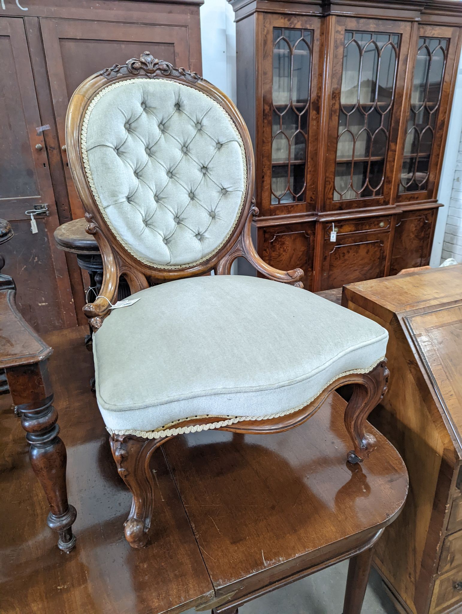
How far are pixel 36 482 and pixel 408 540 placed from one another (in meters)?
0.87

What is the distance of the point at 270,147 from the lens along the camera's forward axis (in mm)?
2096

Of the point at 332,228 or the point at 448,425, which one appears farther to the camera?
the point at 332,228

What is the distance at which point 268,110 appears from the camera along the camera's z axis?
6.66ft

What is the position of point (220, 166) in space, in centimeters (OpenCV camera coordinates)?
(-3, -36, 105)

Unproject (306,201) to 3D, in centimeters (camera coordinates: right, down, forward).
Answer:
(43, -59, 229)

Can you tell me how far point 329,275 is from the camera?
245cm

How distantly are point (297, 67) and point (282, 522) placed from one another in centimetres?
208

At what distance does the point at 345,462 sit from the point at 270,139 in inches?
66.3

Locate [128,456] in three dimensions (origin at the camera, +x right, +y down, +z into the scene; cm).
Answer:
(-16, 24, 64)

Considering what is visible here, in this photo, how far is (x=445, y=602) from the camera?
973mm

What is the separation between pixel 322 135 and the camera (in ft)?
7.09

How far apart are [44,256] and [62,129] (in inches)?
25.4

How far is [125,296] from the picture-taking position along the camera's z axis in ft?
4.51

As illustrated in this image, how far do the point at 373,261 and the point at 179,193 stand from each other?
1.87 metres

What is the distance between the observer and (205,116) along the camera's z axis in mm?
1018

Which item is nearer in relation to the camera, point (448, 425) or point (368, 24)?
point (448, 425)

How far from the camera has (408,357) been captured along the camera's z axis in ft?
2.94

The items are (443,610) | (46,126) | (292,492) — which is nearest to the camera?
(292,492)

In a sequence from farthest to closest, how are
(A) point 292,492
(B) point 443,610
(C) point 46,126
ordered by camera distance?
(C) point 46,126 > (B) point 443,610 > (A) point 292,492

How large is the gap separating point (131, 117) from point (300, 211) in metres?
1.49

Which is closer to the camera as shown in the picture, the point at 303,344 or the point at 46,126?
the point at 303,344

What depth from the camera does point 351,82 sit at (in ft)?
7.14
